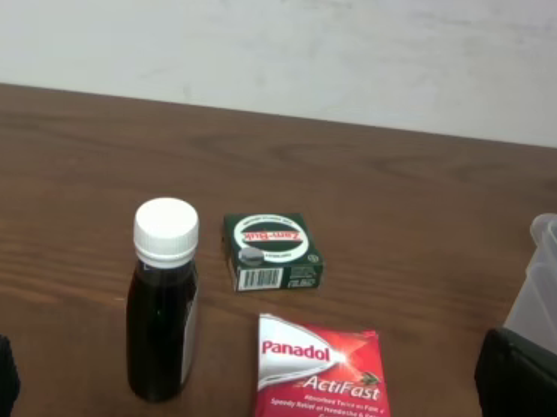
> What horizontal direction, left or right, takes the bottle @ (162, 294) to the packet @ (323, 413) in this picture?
Right.
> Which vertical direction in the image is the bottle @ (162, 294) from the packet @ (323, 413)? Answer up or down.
Up.
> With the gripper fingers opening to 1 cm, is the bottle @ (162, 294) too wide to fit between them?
Yes.
